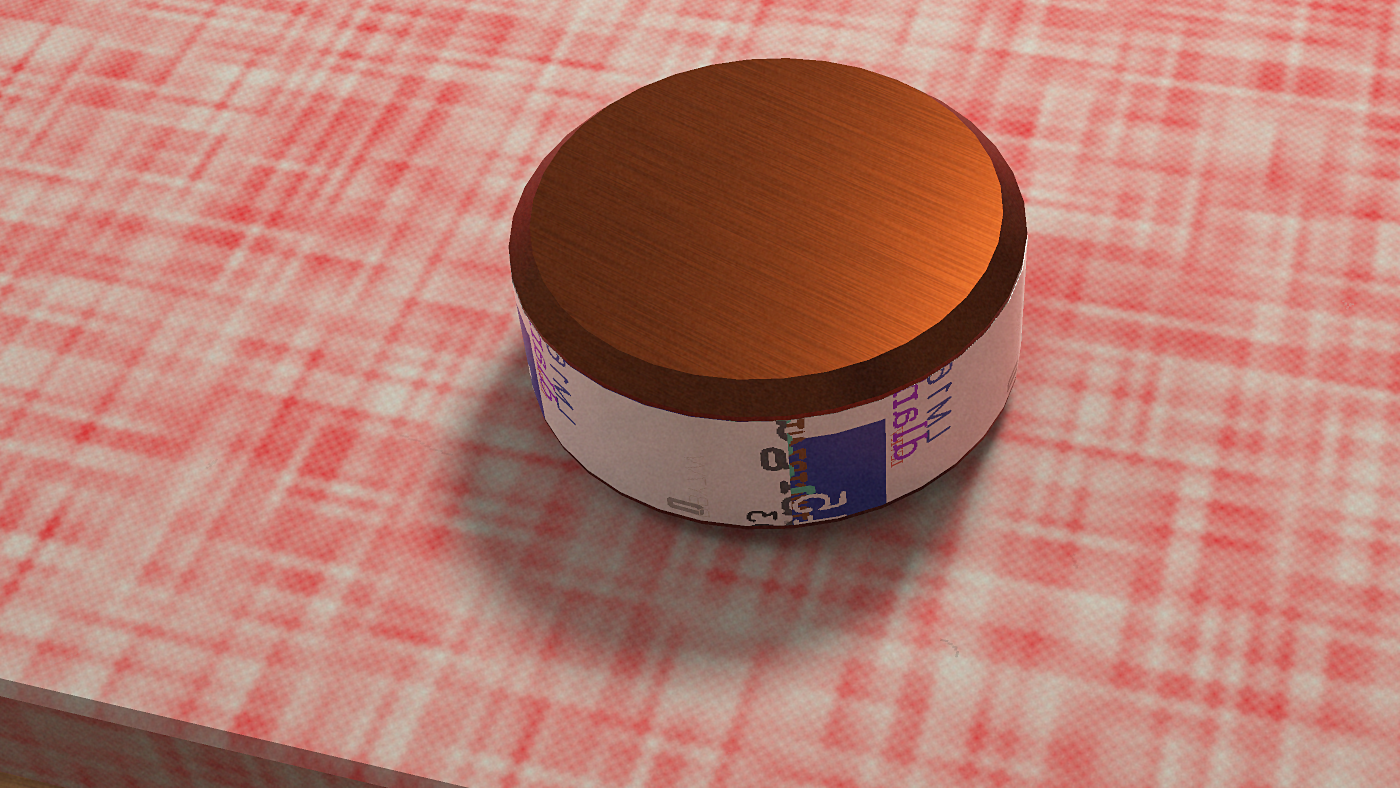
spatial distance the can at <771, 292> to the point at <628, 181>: 1.4 inches
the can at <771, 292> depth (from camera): 12.6 inches
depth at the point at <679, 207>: 13.2 inches
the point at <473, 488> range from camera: 13.5 inches
